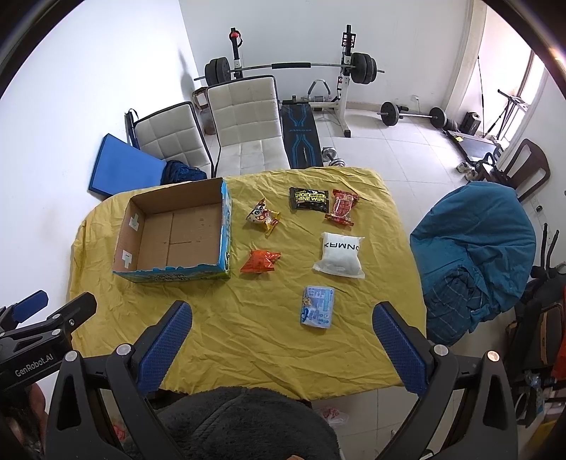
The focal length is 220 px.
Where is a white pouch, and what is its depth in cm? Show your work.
Location: (340, 257)
Opposite edges: (338, 276), (344, 235)
Size in the image = √((344 − 338)² + (276 − 235)²) = 41 px
True size ≈ 10.0 cm
Distance = focal length × true size / size in the image = 220 × 10.0 / 41 = 53.7 cm
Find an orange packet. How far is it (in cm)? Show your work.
Location: (259, 262)
Opposite edges: (259, 273), (261, 249)
Size in the image = √((261 − 259)² + (273 − 249)²) = 24 px
True size ≈ 5.8 cm
Distance = focal length × true size / size in the image = 220 × 5.8 / 24 = 53.2 cm
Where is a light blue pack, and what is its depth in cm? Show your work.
Location: (317, 307)
Opposite edges: (314, 327), (319, 286)
Size in the image = √((319 − 314)² + (327 − 286)²) = 41 px
True size ≈ 9.4 cm
Distance = focal length × true size / size in the image = 220 × 9.4 / 41 = 50.4 cm
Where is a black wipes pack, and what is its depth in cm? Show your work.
Location: (309, 199)
Opposite edges: (289, 198), (329, 202)
Size in the image = √((329 − 289)² + (202 − 198)²) = 40 px
True size ≈ 12.0 cm
Distance = focal length × true size / size in the image = 220 × 12.0 / 40 = 66.0 cm
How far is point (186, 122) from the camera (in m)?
0.936
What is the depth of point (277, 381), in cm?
42.2
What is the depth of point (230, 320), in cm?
49.1
